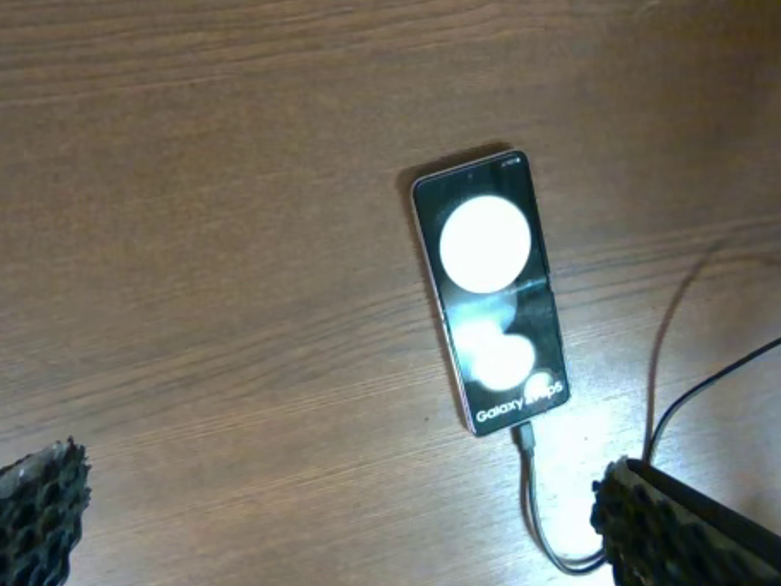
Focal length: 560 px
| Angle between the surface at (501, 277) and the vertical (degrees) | 88° |
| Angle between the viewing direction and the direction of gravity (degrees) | 20° |
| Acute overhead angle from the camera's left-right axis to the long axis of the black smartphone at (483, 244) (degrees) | 75° |
